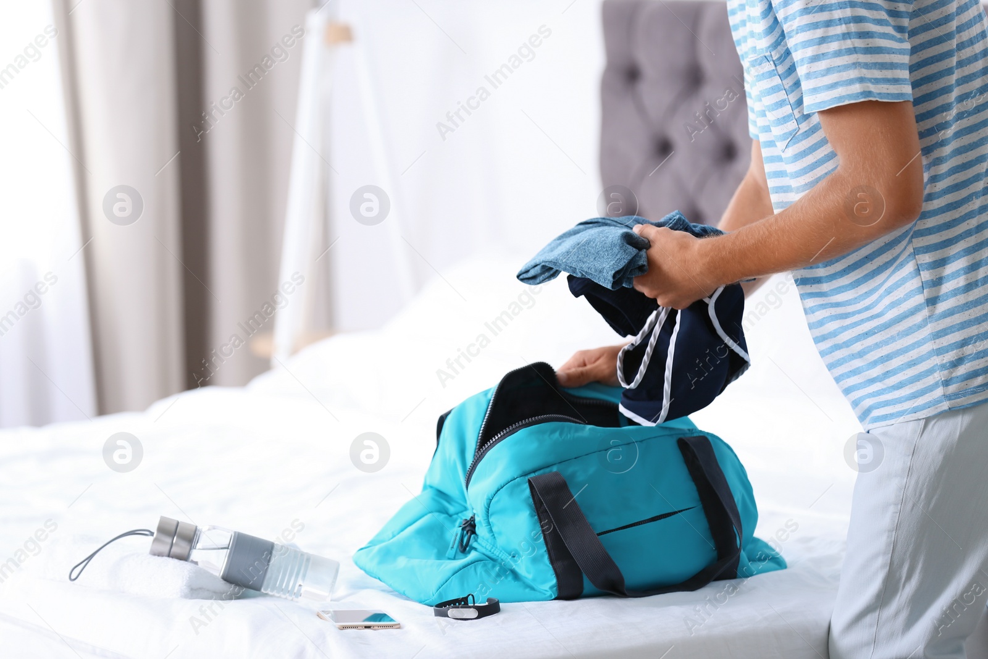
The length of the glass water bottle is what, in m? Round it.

0.2 meters.

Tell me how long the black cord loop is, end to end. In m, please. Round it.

0.1 meters.

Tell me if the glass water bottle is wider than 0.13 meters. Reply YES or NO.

NO.

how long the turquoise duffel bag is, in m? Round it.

0.5 meters.

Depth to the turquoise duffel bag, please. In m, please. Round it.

1.4 meters.

